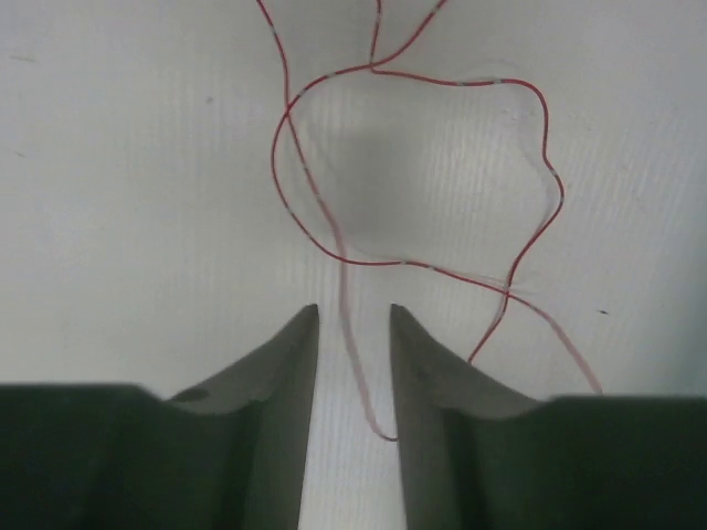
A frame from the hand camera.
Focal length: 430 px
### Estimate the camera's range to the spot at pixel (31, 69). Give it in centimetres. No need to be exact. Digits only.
19

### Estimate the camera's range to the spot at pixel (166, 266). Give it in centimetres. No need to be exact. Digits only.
22

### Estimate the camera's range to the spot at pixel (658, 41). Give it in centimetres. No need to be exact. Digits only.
17

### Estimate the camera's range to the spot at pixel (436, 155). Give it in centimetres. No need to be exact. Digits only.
19

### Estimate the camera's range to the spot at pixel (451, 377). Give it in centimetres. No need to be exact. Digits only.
9

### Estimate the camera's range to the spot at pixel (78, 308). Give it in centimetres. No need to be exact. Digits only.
23

